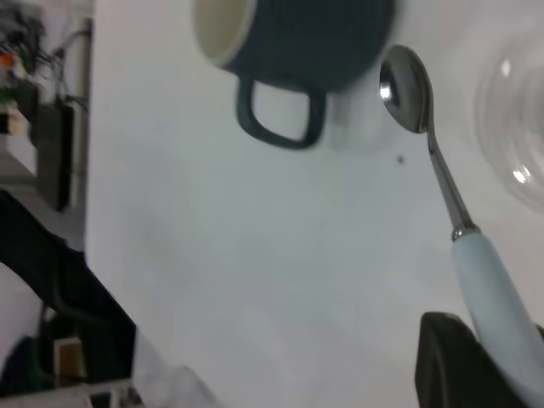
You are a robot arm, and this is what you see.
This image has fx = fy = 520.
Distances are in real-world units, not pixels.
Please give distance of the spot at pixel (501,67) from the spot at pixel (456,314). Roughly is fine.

116 millimetres

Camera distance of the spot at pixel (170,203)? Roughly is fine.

554 millimetres

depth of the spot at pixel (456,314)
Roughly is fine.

251 millimetres

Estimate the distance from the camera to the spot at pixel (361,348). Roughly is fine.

309 millimetres

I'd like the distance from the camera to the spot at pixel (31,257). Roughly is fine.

2183 millimetres

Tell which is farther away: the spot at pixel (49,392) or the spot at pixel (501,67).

The spot at pixel (49,392)

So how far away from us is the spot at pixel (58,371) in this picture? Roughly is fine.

2581 millimetres

